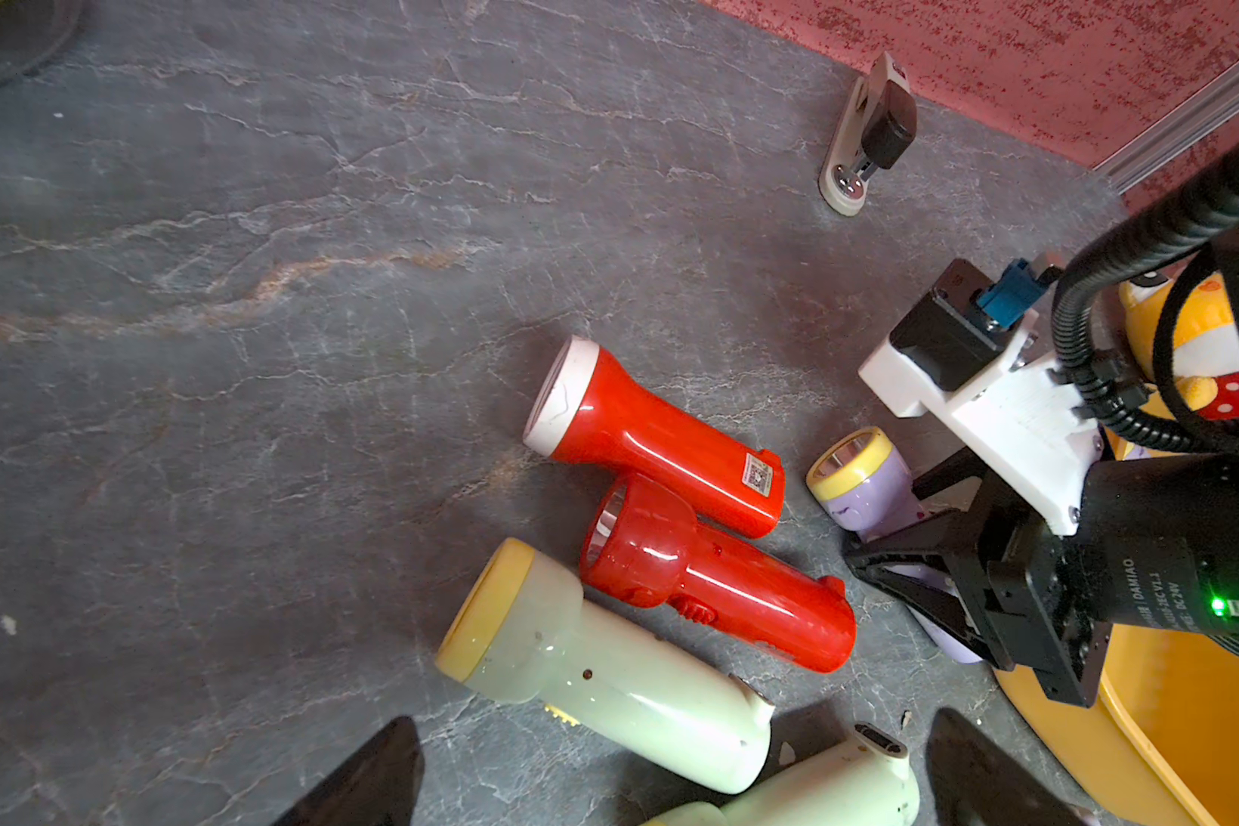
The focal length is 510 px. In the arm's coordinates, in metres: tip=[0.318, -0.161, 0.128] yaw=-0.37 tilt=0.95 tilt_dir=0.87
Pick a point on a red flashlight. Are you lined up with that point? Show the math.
Red flashlight: at (657, 558)
Where the gripper would land if lowered vertically: (566, 715)
Error right in the image ≈ 0.027 m
Error up in the image ≈ 0.048 m
Image right, in the arm's axes = (cos(yaw), sin(yaw)) = (cos(-0.37), sin(-0.37)) = (0.932, -0.362)
Image up, in the arm's axes = (-sin(yaw), cos(yaw)) = (0.362, 0.932)
Move = error right · image right + error up · image up = 0.027 · (0.932, -0.362) + 0.048 · (0.362, 0.932) = (0.043, 0.035) m
Goal = tip + move = (0.318, -0.161) + (0.043, 0.035) = (0.361, -0.126) m
Distance to move = √(0.043² + 0.035²) = 0.055 m
Lined up (within 0.02 m)? 0.055 ≥ 0.02, so no
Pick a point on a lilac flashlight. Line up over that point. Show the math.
Lilac flashlight: at (858, 480)
Where the gripper would land if lowered vertically: (566, 715)
Error right in the image ≈ 0.129 m
Error up in the image ≈ 0.092 m
Image right, in the arm's axes = (cos(yaw), sin(yaw)) = (cos(-0.37), sin(-0.37)) = (0.932, -0.362)
Image up, in the arm's axes = (-sin(yaw), cos(yaw)) = (0.362, 0.932)
Move = error right · image right + error up · image up = 0.129 · (0.932, -0.362) + 0.092 · (0.362, 0.932) = (0.154, 0.039) m
Goal = tip + move = (0.318, -0.161) + (0.154, 0.039) = (0.472, -0.122) m
Distance to move = √(0.154² + 0.039²) = 0.159 m
Lined up already (within 0.02 m)? 0.159 ≥ 0.02, so no
